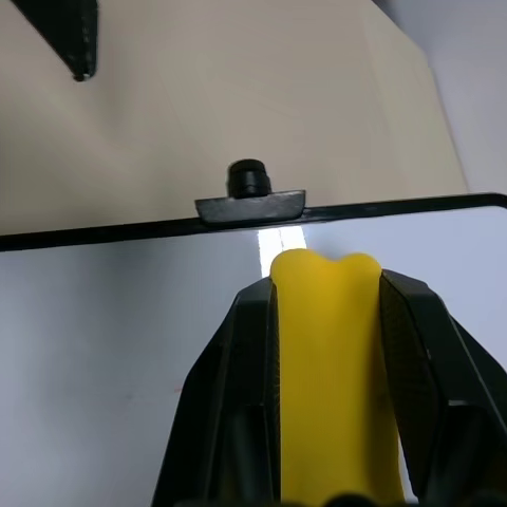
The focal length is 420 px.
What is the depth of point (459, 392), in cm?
6.3
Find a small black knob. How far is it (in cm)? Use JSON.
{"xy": [246, 180], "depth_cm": 11.4}
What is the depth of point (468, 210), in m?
0.13
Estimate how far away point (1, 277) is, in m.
0.10
